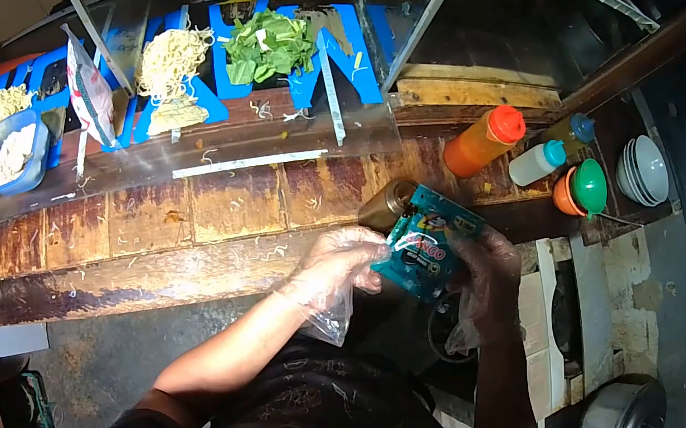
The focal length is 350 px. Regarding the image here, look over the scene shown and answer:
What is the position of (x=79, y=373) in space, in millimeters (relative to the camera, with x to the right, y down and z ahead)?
(-1189, 690, 1078)

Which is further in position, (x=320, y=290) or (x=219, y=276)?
(x=219, y=276)

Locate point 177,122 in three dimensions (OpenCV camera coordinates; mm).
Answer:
(-218, -126, 410)

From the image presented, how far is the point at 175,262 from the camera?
0.498 metres

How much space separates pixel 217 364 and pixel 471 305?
288 mm

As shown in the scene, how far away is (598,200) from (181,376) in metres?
0.792

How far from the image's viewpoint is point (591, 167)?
58.6 centimetres

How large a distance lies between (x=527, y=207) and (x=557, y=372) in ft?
2.133

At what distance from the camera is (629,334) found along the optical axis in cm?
88.1

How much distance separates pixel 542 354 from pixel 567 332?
0.474 metres

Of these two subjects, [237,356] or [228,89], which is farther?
[228,89]

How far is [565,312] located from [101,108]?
1.594 m

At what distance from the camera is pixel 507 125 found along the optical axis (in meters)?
0.462

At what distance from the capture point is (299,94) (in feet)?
1.499

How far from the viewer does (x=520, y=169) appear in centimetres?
62.1

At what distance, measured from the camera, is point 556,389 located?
2.827 feet

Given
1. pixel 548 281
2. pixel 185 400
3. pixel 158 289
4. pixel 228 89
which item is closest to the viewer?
pixel 185 400

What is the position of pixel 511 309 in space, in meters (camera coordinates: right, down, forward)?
(0.182, 0.099, 0.329)

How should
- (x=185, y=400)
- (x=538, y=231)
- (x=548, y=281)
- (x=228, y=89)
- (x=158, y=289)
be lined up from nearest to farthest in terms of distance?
(x=185, y=400) → (x=228, y=89) → (x=158, y=289) → (x=538, y=231) → (x=548, y=281)

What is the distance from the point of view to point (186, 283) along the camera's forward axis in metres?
0.497

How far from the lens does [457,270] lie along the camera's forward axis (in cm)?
38.2

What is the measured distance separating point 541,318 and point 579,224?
395 millimetres
